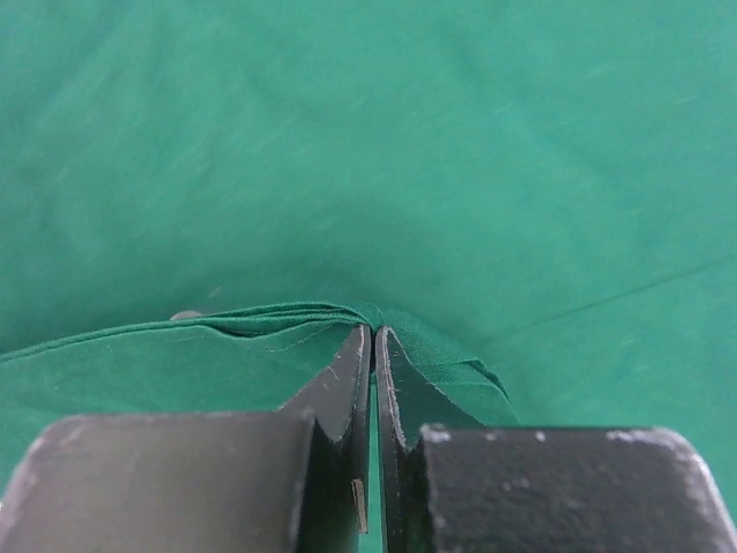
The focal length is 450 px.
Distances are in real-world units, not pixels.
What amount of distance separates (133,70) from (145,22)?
28 mm

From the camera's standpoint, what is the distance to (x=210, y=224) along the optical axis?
0.268m

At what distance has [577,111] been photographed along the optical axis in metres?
0.263

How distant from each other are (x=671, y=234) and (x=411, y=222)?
0.516 ft

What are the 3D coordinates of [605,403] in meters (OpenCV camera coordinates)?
(0.141, 0.074, 0.278)

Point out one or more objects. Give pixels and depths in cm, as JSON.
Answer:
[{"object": "cloth", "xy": [288, 150], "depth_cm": 26.4}]

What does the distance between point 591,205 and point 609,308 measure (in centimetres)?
6.3

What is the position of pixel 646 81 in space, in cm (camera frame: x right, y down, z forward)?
(15.8, -11.9, 26.2)

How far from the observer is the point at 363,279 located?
0.271 metres

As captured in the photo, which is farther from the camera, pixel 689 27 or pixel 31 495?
pixel 689 27

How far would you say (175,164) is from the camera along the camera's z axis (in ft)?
0.869

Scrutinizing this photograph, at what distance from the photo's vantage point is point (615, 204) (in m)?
0.268

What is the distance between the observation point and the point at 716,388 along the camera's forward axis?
0.913 feet

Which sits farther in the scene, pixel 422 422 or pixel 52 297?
pixel 52 297

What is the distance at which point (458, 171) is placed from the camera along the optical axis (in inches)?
10.46

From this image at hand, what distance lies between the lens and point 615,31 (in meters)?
0.260

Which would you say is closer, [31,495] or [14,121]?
[31,495]

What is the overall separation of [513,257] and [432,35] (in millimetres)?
137
